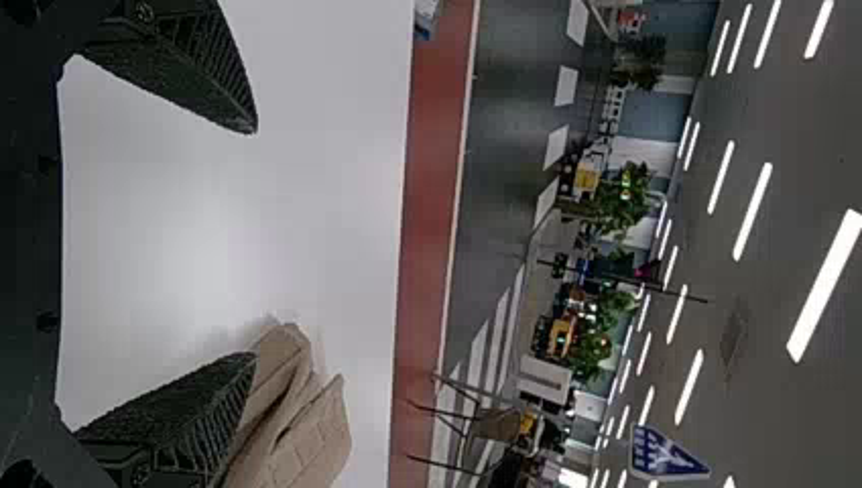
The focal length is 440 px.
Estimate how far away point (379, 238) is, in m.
0.534
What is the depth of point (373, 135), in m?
0.468
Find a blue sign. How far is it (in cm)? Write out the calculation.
Pixel: (663, 462)
Edges: (631, 451), (697, 459)
Span in the image = √((697 - 631)² + (459 - 451)²) = 66 px
Actual span ≈ 43.3 cm
Depth = focal length × actual span / span in the image = 440 × 43.3 / 66 = 288.7 cm
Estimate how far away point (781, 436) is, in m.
3.631
